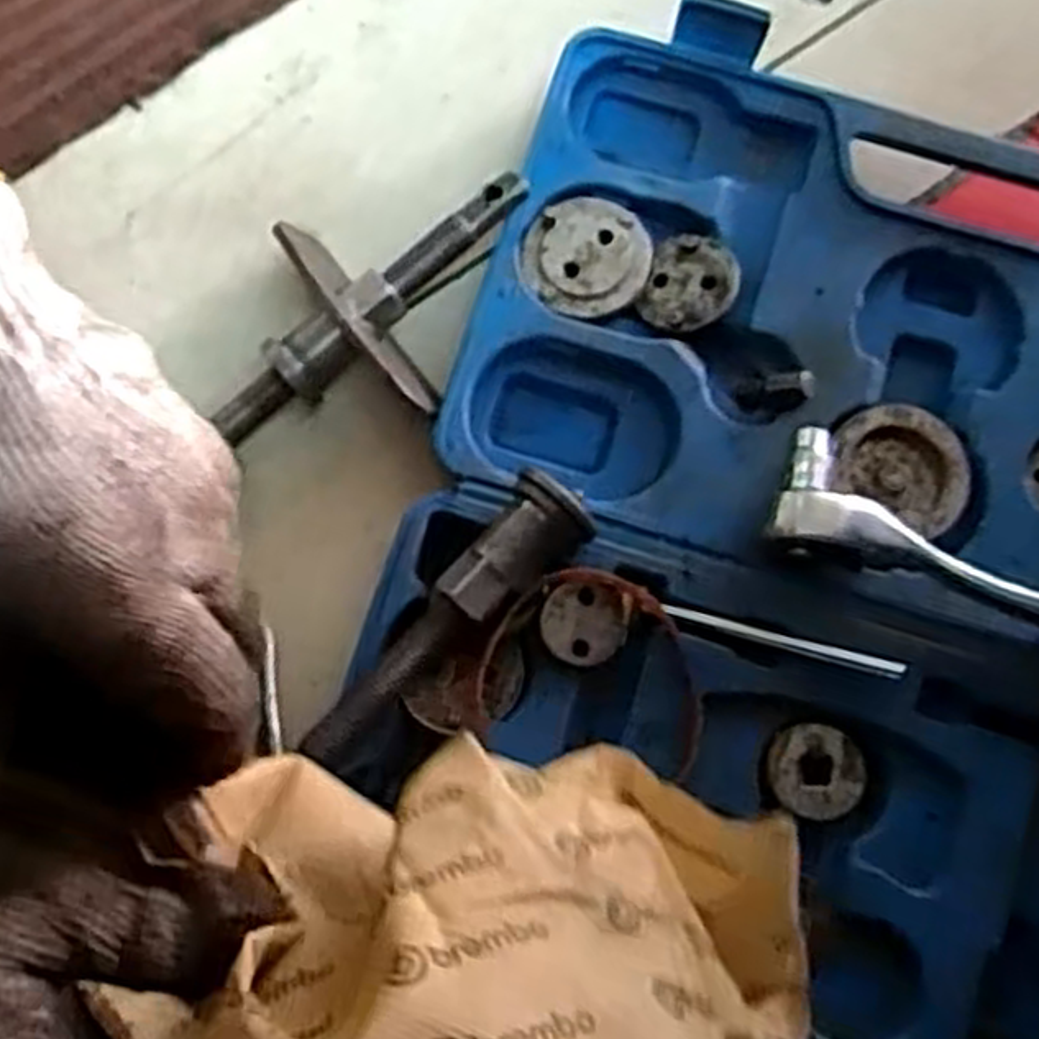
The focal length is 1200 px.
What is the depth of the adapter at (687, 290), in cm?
47.4
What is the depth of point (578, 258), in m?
0.473
